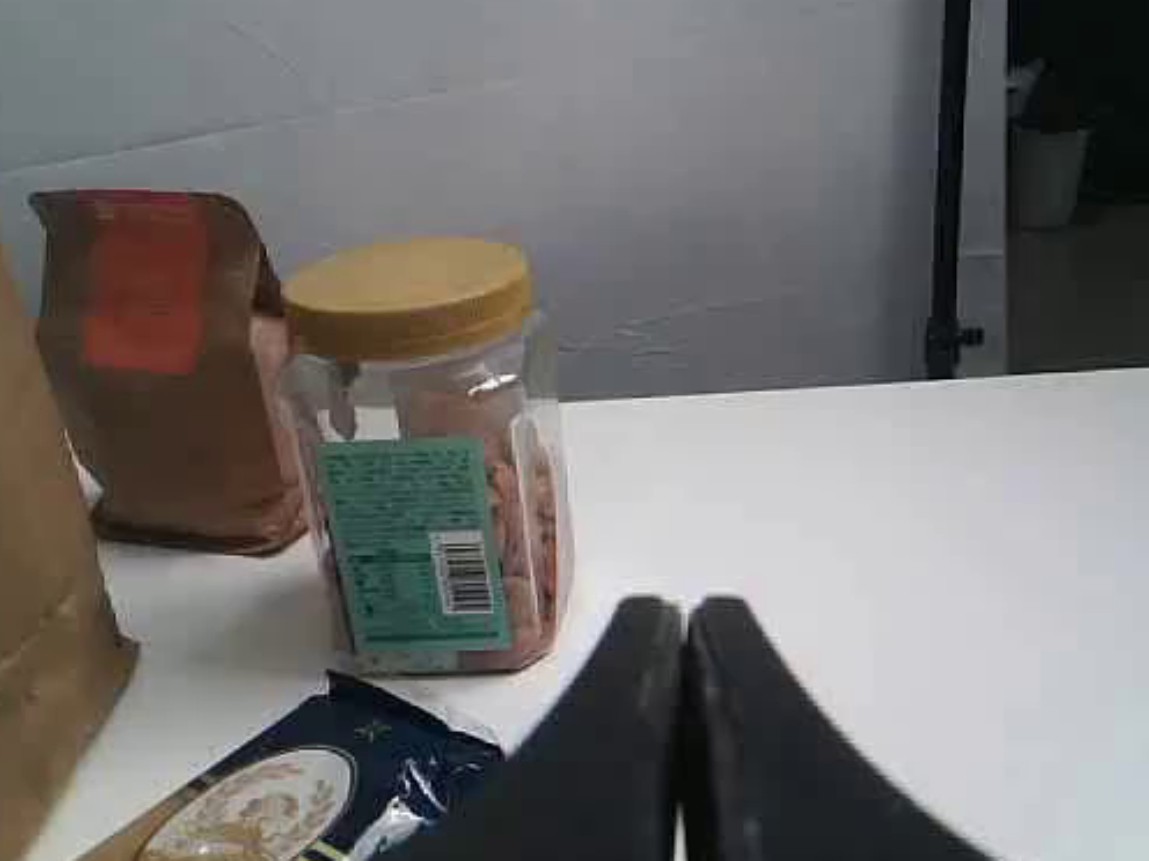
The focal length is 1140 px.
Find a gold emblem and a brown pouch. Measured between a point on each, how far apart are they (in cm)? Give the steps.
Gold emblem: at (242, 839), depth ≈ 36.3 cm
Brown pouch: at (163, 362), depth ≈ 55.7 cm
Offset in the image plane ≈ 19.4 cm
Depth offset = 55.7 - 36.3 = 19.4 cm
Distance = √(offset in the image plane² + depth offset²) = √(19.4² + 19.4²) = 27.4 cm
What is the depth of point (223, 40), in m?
0.877
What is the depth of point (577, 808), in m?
0.075
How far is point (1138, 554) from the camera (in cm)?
52.2
